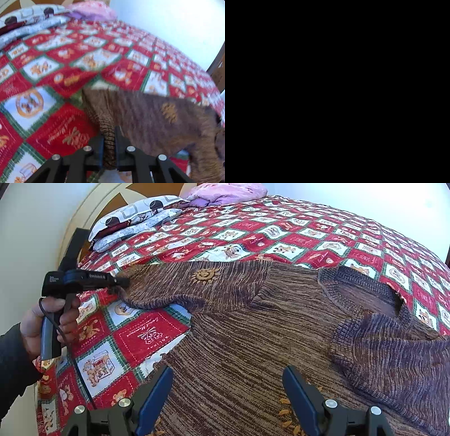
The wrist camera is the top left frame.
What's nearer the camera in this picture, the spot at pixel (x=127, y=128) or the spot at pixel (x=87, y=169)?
The spot at pixel (x=87, y=169)
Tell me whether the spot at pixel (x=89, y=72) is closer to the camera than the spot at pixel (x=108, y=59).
Yes
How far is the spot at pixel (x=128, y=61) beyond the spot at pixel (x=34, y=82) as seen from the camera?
About 153 mm
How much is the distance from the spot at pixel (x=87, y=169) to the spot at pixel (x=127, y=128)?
About 102 mm
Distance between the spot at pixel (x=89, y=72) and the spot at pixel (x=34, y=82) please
About 121 mm
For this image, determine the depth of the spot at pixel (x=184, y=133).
About 179 mm
